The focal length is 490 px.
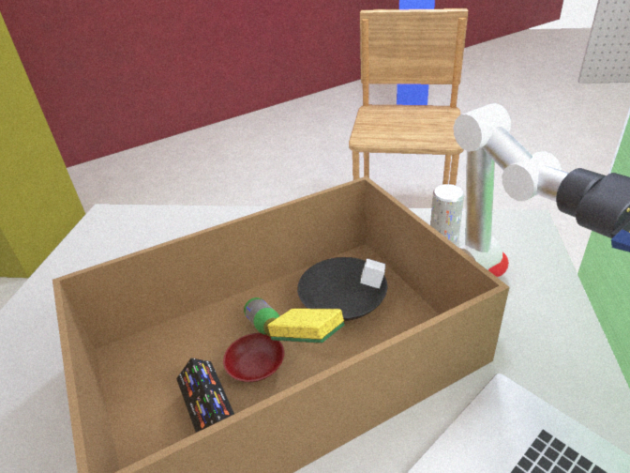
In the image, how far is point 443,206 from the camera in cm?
101.3

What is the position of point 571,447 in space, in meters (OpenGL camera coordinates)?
(0.362, -0.297, -0.672)

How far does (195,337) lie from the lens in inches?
35.77

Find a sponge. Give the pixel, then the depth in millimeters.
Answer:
(307, 325), 734 millimeters

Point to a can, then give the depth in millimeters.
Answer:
[447,211], 1017 millimeters

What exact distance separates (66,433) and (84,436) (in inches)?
9.26

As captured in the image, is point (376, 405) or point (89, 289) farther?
point (89, 289)

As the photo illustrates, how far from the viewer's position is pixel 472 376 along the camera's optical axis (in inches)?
31.22

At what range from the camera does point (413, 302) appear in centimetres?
93.6

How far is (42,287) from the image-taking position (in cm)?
106.2

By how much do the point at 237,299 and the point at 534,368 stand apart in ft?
1.84

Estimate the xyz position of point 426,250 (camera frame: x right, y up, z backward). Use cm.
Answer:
(20.2, -2.5, -87.2)

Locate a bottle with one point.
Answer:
[260,314]

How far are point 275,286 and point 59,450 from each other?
450 mm

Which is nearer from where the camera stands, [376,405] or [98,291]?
[376,405]

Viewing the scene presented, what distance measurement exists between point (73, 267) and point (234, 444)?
2.299 feet

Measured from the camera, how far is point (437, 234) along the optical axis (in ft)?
2.73

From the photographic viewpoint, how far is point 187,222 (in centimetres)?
122.1

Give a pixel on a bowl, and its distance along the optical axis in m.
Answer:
(340,288), 0.978 m

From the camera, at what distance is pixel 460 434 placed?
0.70 m

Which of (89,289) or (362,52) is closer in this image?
(89,289)
